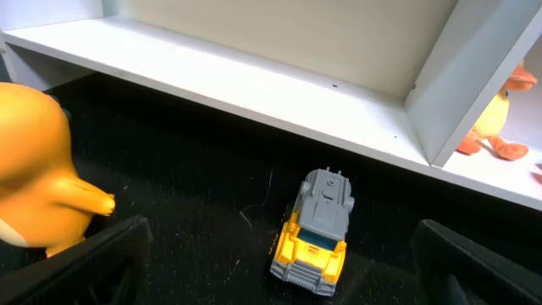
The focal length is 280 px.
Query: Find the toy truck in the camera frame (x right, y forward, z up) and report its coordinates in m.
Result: 0.035, 0.225, -0.090
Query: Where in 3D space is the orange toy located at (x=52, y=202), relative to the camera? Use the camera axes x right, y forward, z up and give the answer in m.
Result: -0.149, 0.190, -0.035
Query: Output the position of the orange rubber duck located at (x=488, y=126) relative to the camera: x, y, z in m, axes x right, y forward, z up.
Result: 0.266, 0.324, 0.032
